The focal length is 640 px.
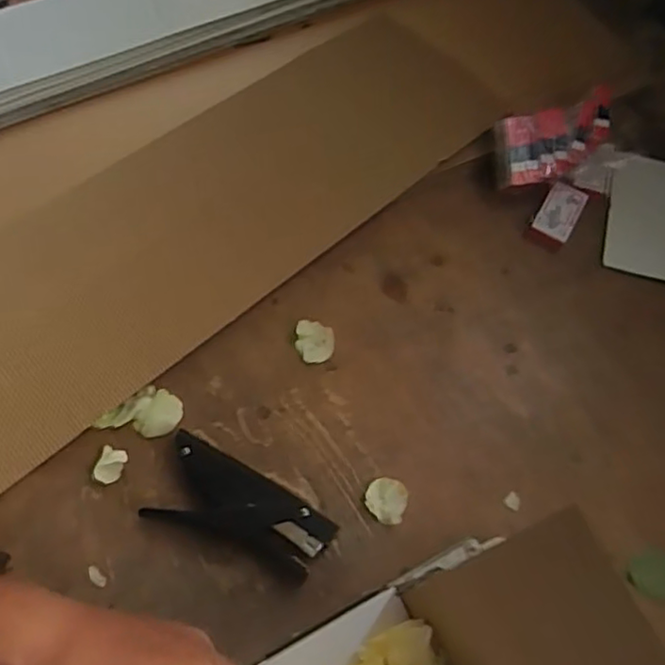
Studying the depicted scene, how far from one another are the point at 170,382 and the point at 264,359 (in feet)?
0.282

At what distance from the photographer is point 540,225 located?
65.1 centimetres

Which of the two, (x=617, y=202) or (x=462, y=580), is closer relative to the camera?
(x=462, y=580)

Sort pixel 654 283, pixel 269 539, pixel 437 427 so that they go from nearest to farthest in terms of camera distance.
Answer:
1. pixel 269 539
2. pixel 437 427
3. pixel 654 283

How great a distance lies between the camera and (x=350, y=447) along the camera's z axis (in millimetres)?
555

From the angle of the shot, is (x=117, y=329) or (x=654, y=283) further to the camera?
(x=654, y=283)

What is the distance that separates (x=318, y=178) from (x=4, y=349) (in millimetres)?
336

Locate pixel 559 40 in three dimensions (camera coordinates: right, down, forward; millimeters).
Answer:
(260, -334, 731)

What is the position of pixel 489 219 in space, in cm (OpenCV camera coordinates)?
(16.2, -11.6, 65.9)

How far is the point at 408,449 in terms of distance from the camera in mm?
555

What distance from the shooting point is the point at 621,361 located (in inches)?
23.54

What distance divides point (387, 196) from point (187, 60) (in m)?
0.276

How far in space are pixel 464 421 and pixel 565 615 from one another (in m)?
0.278

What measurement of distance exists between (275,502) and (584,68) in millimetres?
589

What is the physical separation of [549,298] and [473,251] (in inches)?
3.45

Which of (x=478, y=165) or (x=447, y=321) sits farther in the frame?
(x=478, y=165)

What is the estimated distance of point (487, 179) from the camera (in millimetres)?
668

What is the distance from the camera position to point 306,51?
722mm

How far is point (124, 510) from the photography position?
517mm

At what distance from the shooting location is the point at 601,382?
1.931 ft

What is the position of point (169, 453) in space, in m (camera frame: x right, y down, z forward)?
(-0.138, 0.102, 0.538)

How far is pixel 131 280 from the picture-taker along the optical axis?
0.584 meters

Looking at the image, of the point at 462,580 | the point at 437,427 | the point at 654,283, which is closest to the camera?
the point at 462,580
